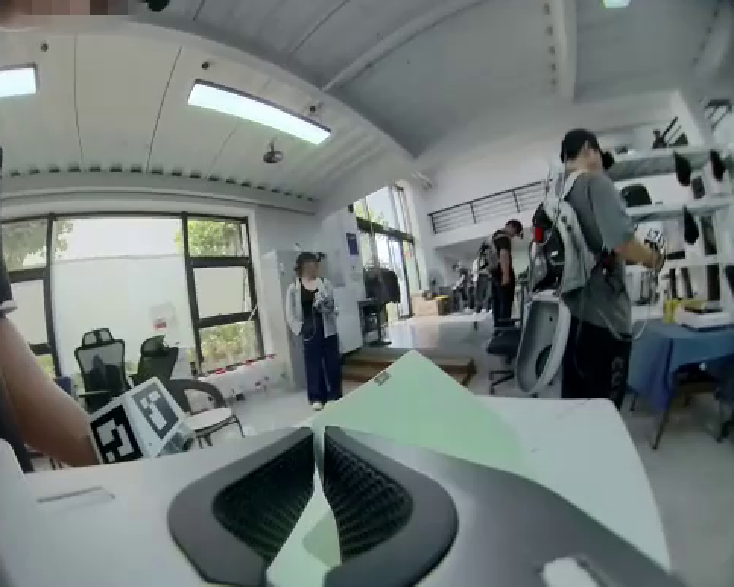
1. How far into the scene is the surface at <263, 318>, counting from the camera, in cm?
Roughly 308 cm.
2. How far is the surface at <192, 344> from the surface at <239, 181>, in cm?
Roughly 228 cm.
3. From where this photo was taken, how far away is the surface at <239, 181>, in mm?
Roughly 2706 mm.
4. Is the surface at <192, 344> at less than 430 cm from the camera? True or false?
True.
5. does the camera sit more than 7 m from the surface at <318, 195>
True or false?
False.
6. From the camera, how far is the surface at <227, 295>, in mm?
Roughly 2816 mm.
